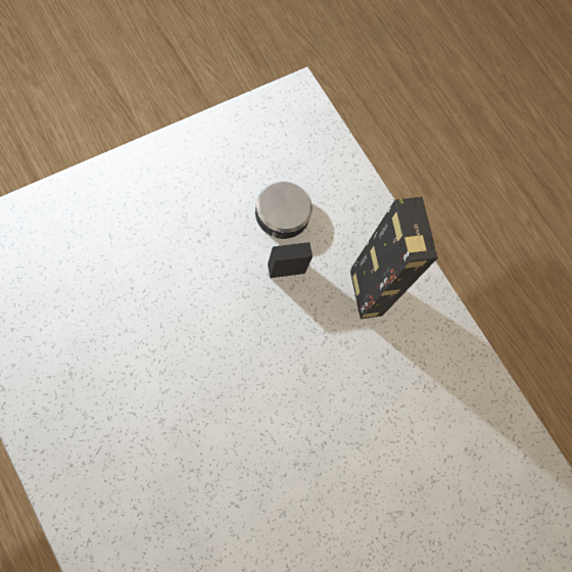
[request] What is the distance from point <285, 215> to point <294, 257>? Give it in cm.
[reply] about 9.1 cm
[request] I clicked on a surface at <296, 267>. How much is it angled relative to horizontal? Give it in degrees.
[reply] about 90°
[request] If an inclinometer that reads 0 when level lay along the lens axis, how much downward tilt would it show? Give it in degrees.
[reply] about 70°
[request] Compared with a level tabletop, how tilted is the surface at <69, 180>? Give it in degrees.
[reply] about 0°
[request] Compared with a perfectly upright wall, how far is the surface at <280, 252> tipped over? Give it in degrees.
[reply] about 89°
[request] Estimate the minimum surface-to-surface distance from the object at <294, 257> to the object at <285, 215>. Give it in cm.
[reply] about 3.5 cm
